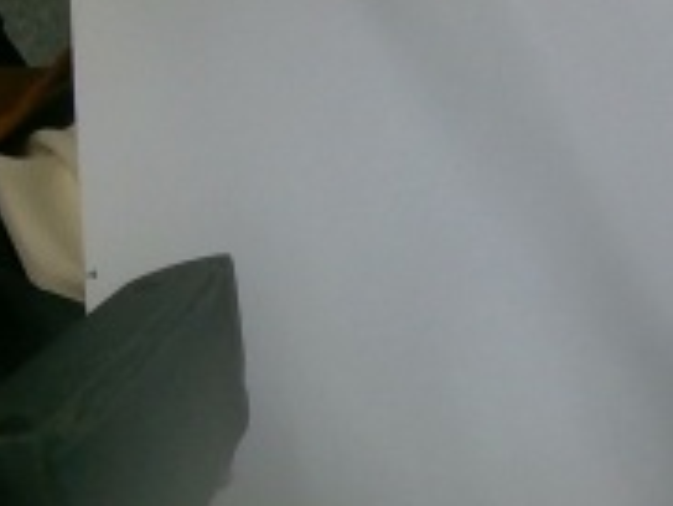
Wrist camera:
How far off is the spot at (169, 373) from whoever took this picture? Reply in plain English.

The camera is 80 millimeters from the spot at (169, 373).

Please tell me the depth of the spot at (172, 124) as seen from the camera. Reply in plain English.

220 millimeters, roughly.

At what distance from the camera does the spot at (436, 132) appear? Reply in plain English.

Depth: 193 millimeters.

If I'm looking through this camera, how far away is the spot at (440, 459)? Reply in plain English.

Depth: 163 millimeters.

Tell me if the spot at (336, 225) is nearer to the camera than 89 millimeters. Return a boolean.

False

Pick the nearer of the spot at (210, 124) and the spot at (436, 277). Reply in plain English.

Should be the spot at (436, 277).

